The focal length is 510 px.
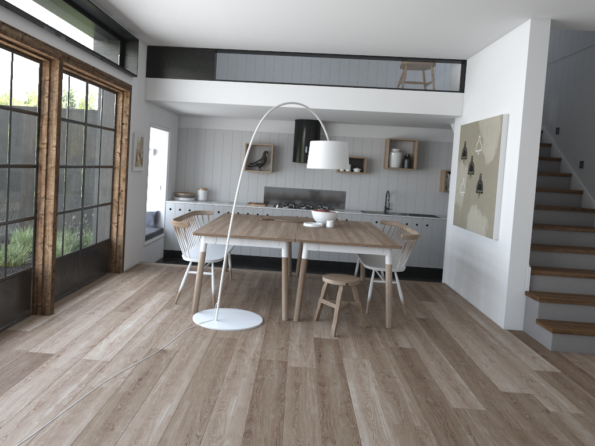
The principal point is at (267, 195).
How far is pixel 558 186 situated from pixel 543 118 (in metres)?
1.24

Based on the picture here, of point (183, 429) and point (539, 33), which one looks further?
point (539, 33)

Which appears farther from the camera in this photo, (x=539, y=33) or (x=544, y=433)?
(x=539, y=33)

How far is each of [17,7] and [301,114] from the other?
425 cm

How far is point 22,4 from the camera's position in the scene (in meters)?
3.91

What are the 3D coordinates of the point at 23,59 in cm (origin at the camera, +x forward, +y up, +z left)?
(401, 106, 191)

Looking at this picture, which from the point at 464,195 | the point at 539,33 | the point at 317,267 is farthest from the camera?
the point at 317,267

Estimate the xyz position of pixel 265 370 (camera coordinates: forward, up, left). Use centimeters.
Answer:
(348, -119, 1)

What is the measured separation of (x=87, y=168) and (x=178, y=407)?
125 inches

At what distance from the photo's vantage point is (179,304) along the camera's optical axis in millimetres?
4966

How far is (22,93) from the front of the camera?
403 cm

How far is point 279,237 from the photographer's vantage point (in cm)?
460

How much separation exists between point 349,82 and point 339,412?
14.9 ft

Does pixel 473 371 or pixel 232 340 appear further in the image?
pixel 232 340

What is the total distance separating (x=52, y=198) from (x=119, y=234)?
1.85m

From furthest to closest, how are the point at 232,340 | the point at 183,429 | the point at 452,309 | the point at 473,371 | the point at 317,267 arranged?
the point at 317,267, the point at 452,309, the point at 232,340, the point at 473,371, the point at 183,429

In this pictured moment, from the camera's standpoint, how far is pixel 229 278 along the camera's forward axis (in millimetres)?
6230

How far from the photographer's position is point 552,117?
21.6 ft

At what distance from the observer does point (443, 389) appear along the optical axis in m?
3.34

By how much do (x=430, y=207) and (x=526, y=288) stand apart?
3705mm

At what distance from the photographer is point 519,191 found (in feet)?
15.4

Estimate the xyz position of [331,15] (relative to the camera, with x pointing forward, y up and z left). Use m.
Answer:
(4.87, 1.71, -0.60)

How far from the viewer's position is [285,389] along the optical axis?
3.20 m
